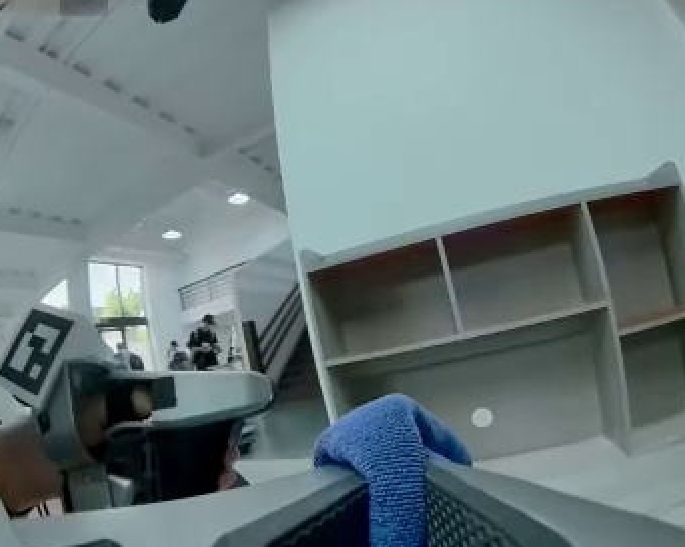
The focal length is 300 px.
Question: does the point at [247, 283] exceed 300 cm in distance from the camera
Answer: Yes

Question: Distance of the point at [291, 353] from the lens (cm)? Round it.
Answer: 464

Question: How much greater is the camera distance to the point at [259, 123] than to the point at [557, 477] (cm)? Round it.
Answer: 200

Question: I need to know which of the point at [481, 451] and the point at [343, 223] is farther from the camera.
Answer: point at [343, 223]

